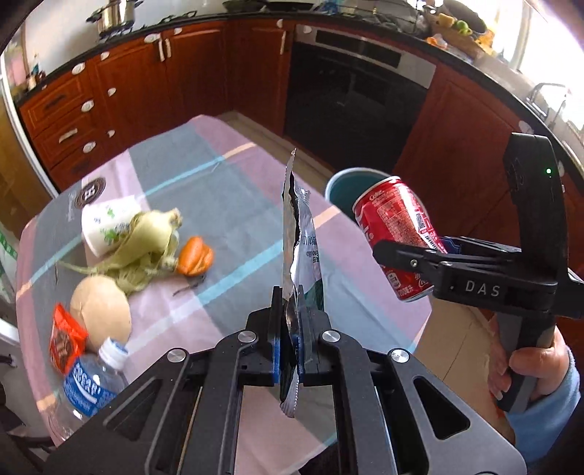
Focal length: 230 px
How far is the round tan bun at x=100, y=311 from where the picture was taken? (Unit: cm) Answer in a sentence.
The camera is separated from the round tan bun at x=100, y=311 by 17.0 centimeters.
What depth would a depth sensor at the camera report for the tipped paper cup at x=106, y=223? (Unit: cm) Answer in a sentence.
From the lens, the tipped paper cup at x=106, y=223 is about 21.9 centimeters away.
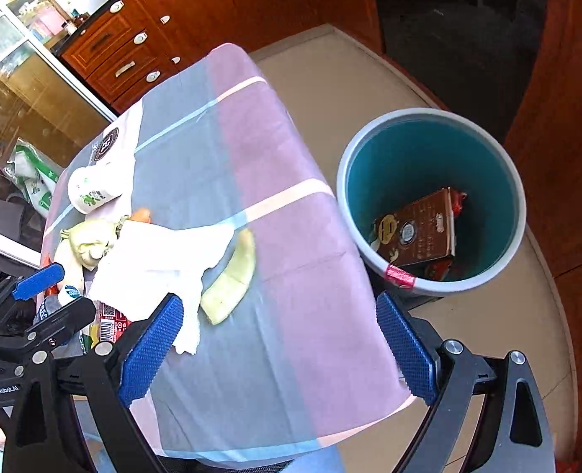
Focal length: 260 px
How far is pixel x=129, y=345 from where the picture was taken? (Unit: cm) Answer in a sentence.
The camera is separated from pixel x=129, y=345 by 6.9 centimeters.
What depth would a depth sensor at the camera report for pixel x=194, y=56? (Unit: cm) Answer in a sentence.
From the lens, pixel x=194, y=56 is about 99.4 centimeters away.
